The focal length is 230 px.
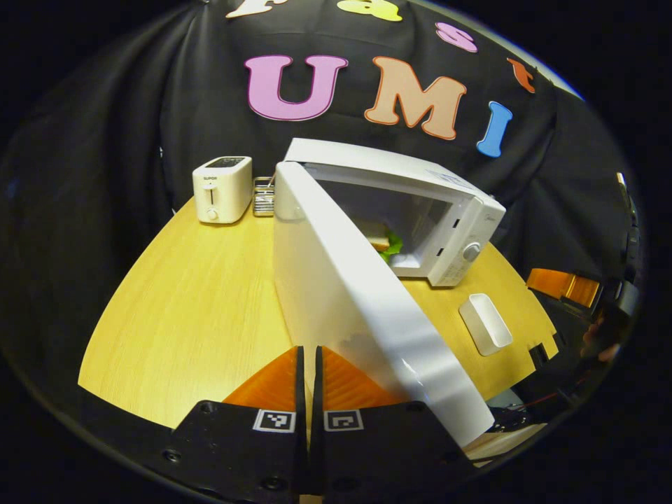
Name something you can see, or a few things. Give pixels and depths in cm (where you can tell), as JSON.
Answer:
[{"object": "sandwich", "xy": [384, 243]}, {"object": "wire utensil holder", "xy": [262, 195]}, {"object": "white microwave", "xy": [423, 192], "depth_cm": 33.5}, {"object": "toaster", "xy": [220, 189], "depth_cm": 47.1}, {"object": "wooden table", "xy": [199, 308], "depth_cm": 31.4}]

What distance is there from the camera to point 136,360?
0.190 meters

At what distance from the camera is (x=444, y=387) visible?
0.079 m

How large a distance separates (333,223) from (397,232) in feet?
1.336

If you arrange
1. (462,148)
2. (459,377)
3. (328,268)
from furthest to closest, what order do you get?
(462,148) > (328,268) > (459,377)

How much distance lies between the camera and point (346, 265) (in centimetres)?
13.4

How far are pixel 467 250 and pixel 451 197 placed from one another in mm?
129

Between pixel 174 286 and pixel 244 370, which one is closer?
pixel 244 370

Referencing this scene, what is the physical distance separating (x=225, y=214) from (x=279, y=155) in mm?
337

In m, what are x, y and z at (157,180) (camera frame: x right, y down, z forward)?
(-0.619, -0.295, 0.568)

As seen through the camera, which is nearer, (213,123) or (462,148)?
(213,123)

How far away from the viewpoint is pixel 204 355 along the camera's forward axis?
0.247 metres

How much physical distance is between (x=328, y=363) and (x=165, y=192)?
86.8 centimetres

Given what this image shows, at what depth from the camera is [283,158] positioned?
0.700 m

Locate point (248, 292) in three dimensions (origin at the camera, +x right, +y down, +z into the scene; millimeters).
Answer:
(-156, 84, 375)

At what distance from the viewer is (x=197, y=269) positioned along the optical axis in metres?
0.385

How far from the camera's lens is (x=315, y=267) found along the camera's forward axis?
0.556 ft

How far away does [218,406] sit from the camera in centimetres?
5.9
